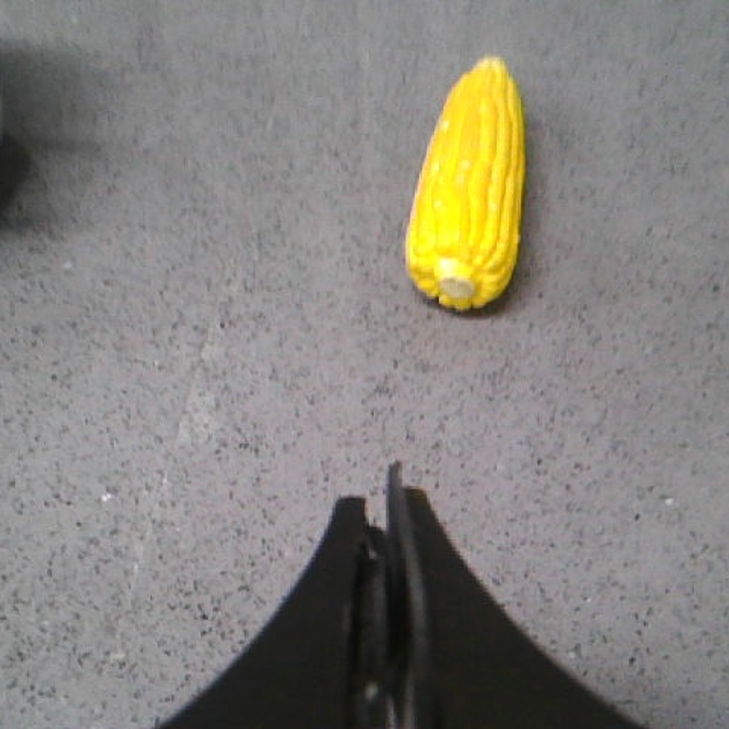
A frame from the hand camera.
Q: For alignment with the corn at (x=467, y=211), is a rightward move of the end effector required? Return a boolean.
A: true
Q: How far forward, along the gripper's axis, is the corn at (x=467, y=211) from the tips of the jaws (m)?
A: 0.230 m
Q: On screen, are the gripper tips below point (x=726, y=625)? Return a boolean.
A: false
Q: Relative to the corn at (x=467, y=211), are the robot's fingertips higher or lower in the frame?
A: lower
